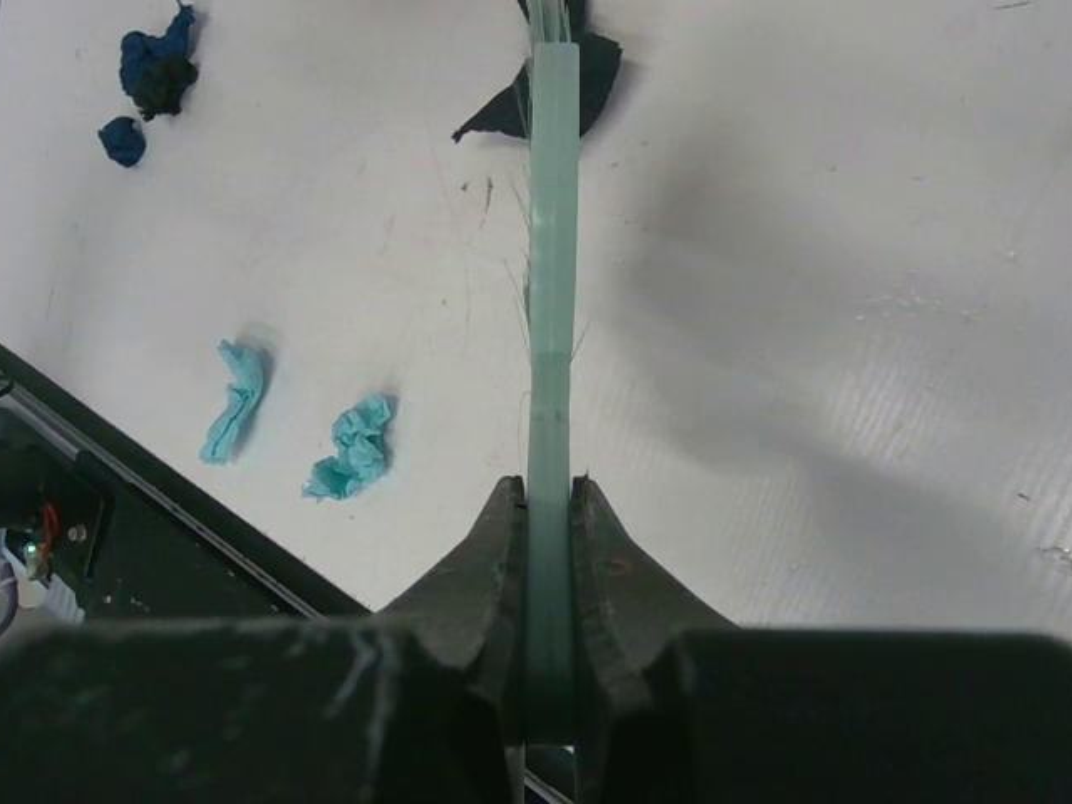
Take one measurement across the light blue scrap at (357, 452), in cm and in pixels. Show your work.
Physical size ~ 6.1 cm
Opposite edges: (335, 498), (385, 397)
Size in the image = sqrt((385 - 335)**2 + (498 - 397)**2) = 113 px
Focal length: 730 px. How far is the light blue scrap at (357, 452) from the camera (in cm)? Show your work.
Depth = focal length * physical size / size in the image = 730 * 6.1 / 113 = 39.4 cm
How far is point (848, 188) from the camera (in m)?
0.282
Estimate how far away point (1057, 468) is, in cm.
24.4
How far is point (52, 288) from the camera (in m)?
0.585
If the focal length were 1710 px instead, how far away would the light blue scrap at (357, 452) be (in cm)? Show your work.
Depth = focal length * physical size / size in the image = 1710 * 6.1 / 113 = 92.3 cm
